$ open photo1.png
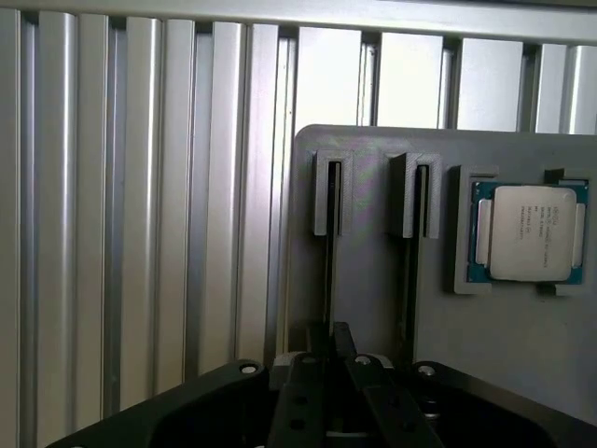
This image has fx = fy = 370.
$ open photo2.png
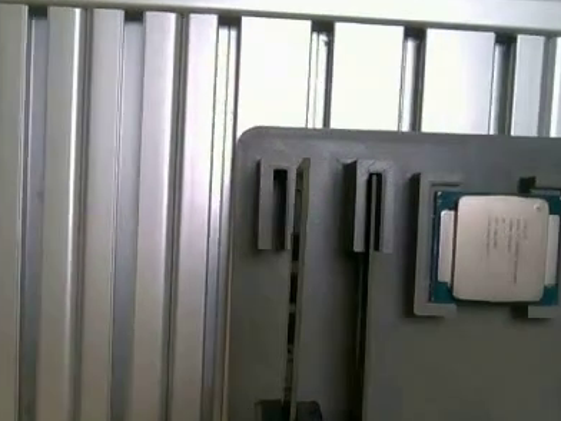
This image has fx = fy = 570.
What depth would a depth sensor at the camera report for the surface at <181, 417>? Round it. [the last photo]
0.23 m
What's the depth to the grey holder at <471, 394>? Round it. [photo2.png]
0.24 m
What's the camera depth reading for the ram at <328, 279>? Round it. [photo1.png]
0.16 m
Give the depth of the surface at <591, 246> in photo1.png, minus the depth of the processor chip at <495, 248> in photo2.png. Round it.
-0.06 m
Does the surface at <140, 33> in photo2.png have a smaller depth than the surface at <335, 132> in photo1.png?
no
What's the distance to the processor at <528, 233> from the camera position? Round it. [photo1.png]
0.16 m
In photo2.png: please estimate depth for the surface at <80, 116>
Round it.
0.24 m
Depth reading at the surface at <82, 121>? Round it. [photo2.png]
0.24 m
